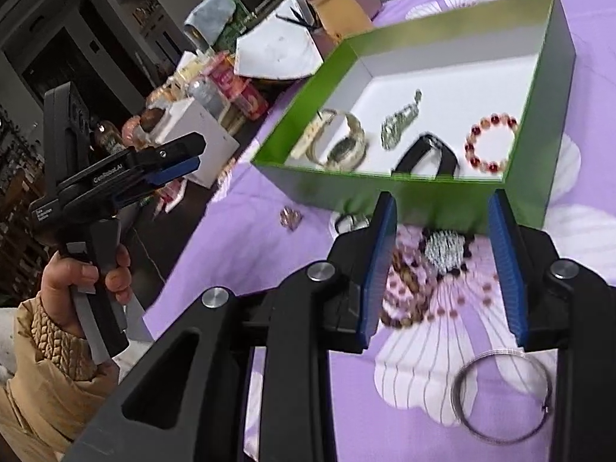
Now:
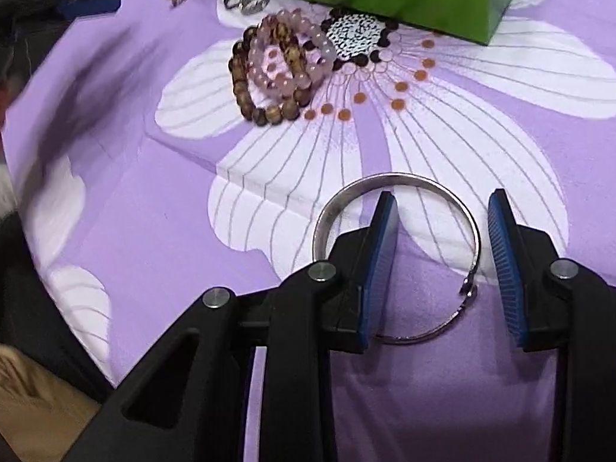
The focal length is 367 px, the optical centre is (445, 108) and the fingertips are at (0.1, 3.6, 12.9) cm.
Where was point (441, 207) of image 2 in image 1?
[525, 363]
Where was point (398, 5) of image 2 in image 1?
[470, 220]
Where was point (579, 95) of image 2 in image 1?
[608, 262]
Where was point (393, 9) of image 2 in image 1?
[467, 223]
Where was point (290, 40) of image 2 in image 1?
[401, 266]
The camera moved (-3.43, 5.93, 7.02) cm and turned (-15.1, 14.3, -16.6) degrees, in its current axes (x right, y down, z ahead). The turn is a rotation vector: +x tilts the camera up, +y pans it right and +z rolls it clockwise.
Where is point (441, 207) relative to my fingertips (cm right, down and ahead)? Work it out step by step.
Same point in image 1: (525, 363)
Lens distortion: significant, but it mostly cancels in the depth
Corrected for the turn = (525, 363) rotated by (15.1, -14.3, 16.6) degrees = (375, 238)
Parallax in x = 375 - 441 = -66 px
Pixels from centre = 375 - 445 = -70 px
Depth = (focal length × move right - pixels from centre × move ahead) / parallax = (367 × (-3.43) - (-70) × 7.02) / (-66) = (-1258.81 - (-491.4)) / (-66) = -767.41 / (-66) = 11.6 cm
Right of the camera = (x - centre x) × depth / focal length = (441 - 445) × 11.6 / 367 = -0.1 cm
Down from the camera = (y - centre y) × depth / focal length = (207 - 108) × 11.6 / 367 = 3.1 cm
From the fingertips = (right, down, depth) - fingertips = (-0.1, 3.1, 11.6) - (0.1, 3.6, 12.9) = (-0.2, -0.5, -1.3) cm
Would closing now pinch that exact spot? yes
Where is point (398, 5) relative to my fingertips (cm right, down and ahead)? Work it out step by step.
Same point in image 1: (470, 220)
Lens distortion: too large to triangulate
Depth by eye ≈ 17.2 cm
Right of the camera ≈ -2.3 cm
Down from the camera ≈ -5.0 cm
From the fingertips = (right, down, depth) - fingertips = (-2.3, -5.0, 17.2) - (0.1, 3.6, 12.9) = (-2.4, -8.6, 4.3) cm
Would closing now pinch that exact spot? no
